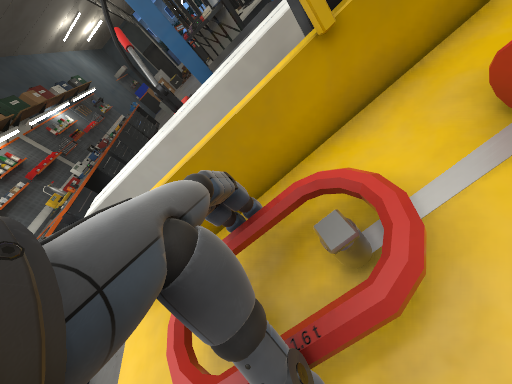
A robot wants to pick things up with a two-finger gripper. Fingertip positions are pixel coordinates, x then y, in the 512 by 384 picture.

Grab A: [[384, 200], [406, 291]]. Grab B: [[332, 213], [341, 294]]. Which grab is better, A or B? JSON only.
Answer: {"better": "B", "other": "slips"}

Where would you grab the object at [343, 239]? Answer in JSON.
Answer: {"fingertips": [[323, 267], [378, 225]]}

